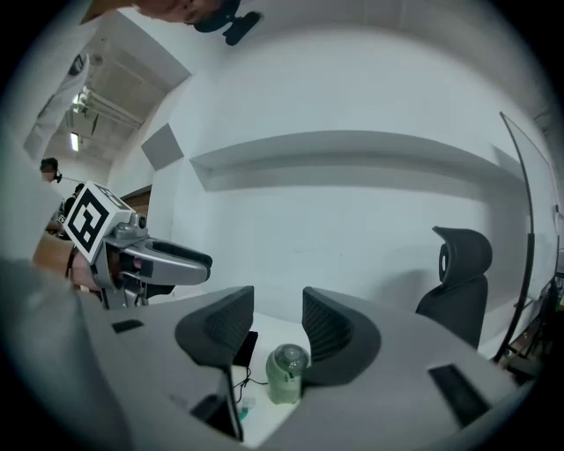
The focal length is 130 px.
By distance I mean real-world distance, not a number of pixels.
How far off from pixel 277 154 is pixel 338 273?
1.901ft

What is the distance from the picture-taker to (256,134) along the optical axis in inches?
18.62

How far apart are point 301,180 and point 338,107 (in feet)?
1.092

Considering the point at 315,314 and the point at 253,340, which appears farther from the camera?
the point at 253,340

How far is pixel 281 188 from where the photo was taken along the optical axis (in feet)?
1.923

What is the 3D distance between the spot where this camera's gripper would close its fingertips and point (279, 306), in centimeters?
54.7

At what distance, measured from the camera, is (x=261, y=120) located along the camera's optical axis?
0.475 meters

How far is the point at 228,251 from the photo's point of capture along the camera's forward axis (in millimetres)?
646

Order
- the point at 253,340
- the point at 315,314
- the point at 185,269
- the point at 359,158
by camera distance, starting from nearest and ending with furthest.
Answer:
the point at 315,314 < the point at 185,269 < the point at 253,340 < the point at 359,158

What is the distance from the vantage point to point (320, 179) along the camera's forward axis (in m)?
0.541

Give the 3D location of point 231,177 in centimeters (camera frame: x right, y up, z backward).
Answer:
(-26.8, 24.4, -67.0)

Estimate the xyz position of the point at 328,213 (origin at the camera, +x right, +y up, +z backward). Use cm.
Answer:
(19.1, 3.8, -52.5)

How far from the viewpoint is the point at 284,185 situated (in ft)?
1.914

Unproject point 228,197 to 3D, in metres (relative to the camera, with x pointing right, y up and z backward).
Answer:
(-0.276, 0.132, -0.666)

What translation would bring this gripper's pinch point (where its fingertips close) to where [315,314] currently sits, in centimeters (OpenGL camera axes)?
(3.1, -1.0, 2.7)

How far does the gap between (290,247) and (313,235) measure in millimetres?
108

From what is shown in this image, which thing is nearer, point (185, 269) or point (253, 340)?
point (185, 269)

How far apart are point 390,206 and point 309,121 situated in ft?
1.504

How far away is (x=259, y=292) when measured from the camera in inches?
22.89

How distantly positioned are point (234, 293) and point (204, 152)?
2.299 ft

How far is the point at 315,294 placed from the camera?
8.8 cm

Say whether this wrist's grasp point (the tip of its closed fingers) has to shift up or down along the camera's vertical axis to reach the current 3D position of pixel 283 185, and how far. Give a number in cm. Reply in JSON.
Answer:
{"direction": "up", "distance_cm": 22.1}

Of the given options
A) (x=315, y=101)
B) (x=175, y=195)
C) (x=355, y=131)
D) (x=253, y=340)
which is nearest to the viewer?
(x=253, y=340)

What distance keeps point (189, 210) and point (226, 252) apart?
0.999ft

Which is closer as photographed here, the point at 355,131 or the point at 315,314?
the point at 315,314

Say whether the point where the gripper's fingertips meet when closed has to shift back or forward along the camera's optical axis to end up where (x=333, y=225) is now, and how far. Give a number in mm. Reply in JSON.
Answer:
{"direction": "forward", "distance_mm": 410}

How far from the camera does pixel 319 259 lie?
0.523m
